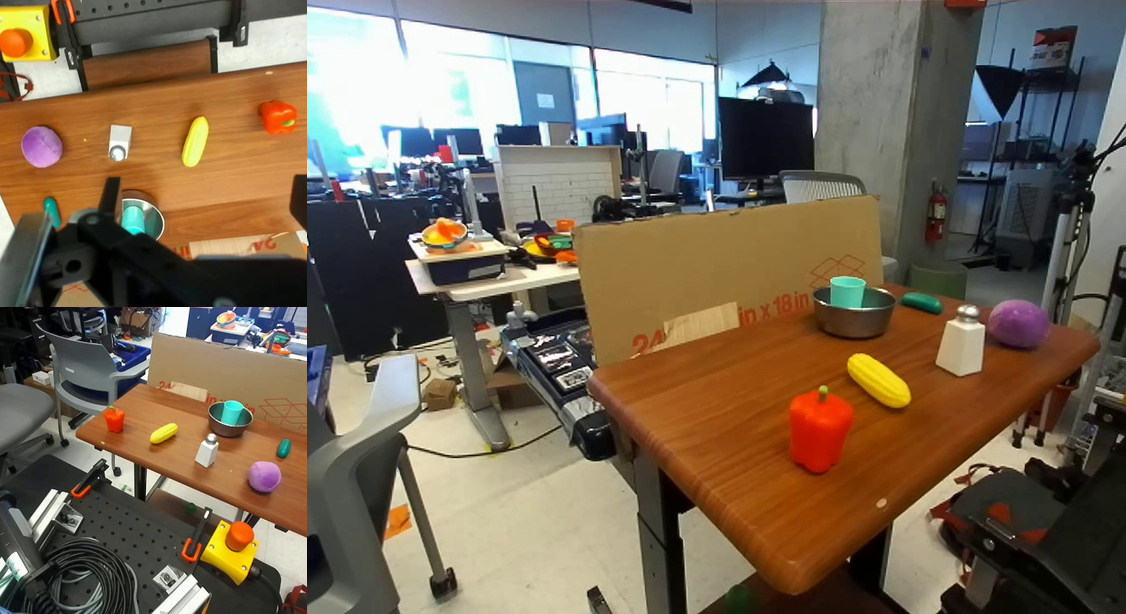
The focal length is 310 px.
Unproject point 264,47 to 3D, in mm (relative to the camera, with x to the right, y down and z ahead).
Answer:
(430, -411, 1219)

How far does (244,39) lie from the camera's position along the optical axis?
500 mm

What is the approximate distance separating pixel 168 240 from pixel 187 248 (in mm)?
43

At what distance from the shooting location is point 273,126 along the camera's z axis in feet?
1.60

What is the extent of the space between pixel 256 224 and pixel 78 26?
505mm

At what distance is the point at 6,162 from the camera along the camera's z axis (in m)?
0.56

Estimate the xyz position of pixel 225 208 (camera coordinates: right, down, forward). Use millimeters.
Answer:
(144, 111, 624)

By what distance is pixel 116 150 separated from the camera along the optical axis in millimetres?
473

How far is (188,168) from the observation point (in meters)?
0.58

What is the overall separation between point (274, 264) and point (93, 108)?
0.46 meters

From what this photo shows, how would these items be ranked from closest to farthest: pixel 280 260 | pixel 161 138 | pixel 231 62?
pixel 280 260 → pixel 161 138 → pixel 231 62

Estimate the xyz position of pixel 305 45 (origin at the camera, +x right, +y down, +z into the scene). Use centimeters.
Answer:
(58.9, -41.8, 121.7)

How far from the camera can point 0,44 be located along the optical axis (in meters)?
0.44

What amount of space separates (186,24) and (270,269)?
484 millimetres

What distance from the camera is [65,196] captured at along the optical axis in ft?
1.97

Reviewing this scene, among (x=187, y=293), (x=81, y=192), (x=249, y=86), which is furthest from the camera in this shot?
(x=81, y=192)

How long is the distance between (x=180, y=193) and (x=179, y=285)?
0.53 metres

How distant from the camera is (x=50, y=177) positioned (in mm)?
578

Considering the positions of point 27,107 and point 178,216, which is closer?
point 27,107

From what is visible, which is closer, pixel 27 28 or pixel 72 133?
pixel 27 28

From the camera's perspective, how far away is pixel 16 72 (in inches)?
48.39

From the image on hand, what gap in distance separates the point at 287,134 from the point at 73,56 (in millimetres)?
384
